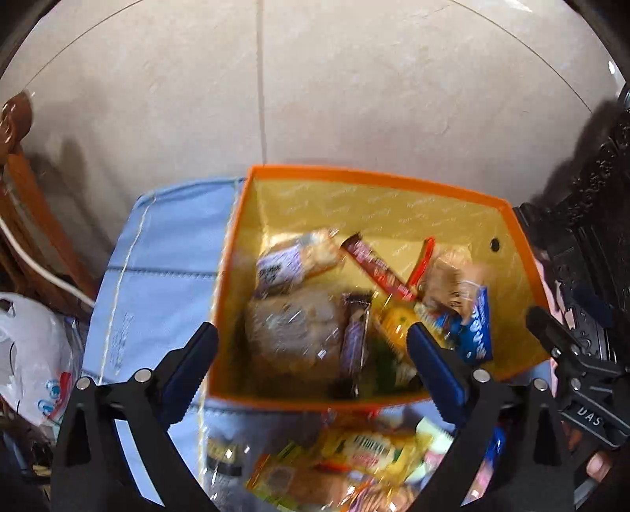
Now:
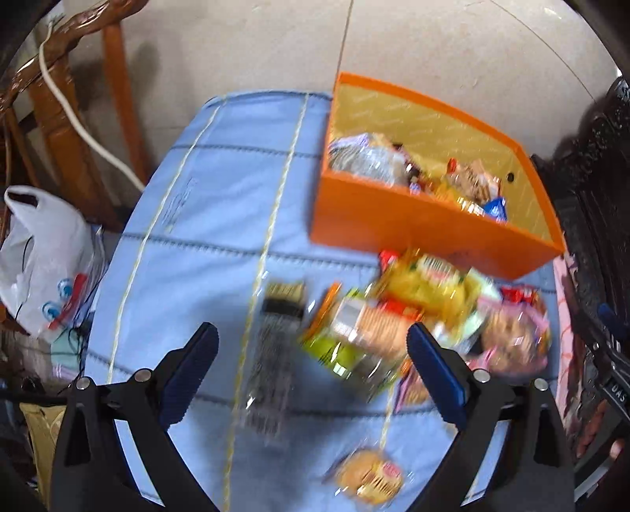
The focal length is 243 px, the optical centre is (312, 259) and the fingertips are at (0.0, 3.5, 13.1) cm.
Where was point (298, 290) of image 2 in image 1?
[232, 454]
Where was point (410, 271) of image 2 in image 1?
[337, 451]
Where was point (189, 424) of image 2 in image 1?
out of view
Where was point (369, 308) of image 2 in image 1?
[298, 476]
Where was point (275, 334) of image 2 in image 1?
[218, 488]
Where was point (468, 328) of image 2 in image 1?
[413, 479]
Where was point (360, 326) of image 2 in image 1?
[291, 488]
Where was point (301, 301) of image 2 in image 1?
[237, 463]
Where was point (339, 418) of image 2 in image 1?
out of view
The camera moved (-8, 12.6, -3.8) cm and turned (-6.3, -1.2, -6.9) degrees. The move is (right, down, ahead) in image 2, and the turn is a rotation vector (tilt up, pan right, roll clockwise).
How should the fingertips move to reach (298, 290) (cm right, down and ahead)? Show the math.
Match in image 1: (232, 454)
Lens distortion: too large to triangulate
Estimated depth ≈ 22.7 cm
Right of the camera = (x - centre x) * depth / focal length = (298 - 312) * 22.7 / 243 = -1.3 cm
Down from the camera = (y - centre y) * depth / focal length = (290 - 259) * 22.7 / 243 = 2.9 cm
Offset = (right, down, depth) - fingertips = (-1.3, 2.9, 22.7) - (0.0, 3.5, 13.1) = (-1.3, -0.6, 9.6) cm
Is that point where the fingertips would close? no
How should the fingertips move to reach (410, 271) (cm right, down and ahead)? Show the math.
Match in image 1: (337, 451)
Lens distortion: too large to triangulate
Estimated depth ≈ 20.5 cm
Right of the camera ≈ 8.7 cm
Down from the camera ≈ 1.1 cm
Offset = (right, down, depth) - fingertips = (8.7, 1.1, 20.5) - (0.0, 3.5, 13.1) = (8.7, -2.4, 7.4) cm
Is that point where the fingertips would close? no
